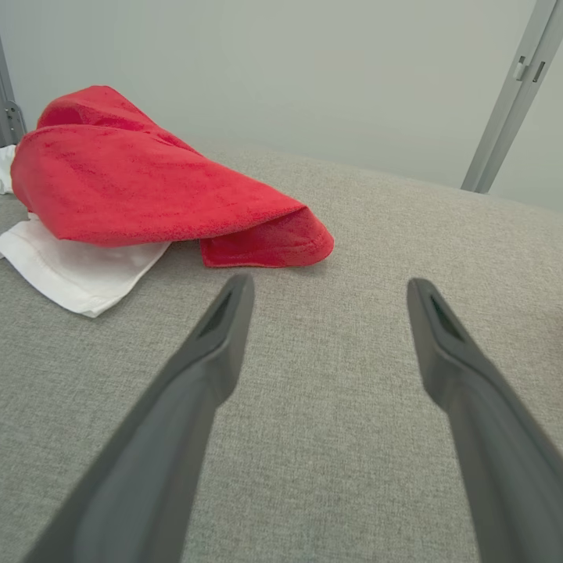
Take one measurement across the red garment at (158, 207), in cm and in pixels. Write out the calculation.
Physical span ≈ 15.5 cm
Endpoints: (32, 131), (254, 265)
Span in the image = sqrt((254 - 32)^2 + (265 - 131)^2) = 259 px
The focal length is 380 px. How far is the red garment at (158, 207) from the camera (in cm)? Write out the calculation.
Distance = focal length * physical span / span in the image = 380 * 15.5 / 259 = 22.7 cm
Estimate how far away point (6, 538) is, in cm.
14.0
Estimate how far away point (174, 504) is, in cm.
6.0
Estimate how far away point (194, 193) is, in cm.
23.1
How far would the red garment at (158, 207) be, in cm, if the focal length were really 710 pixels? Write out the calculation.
Distance = focal length * physical span / span in the image = 710 * 15.5 / 259 = 42.5 cm
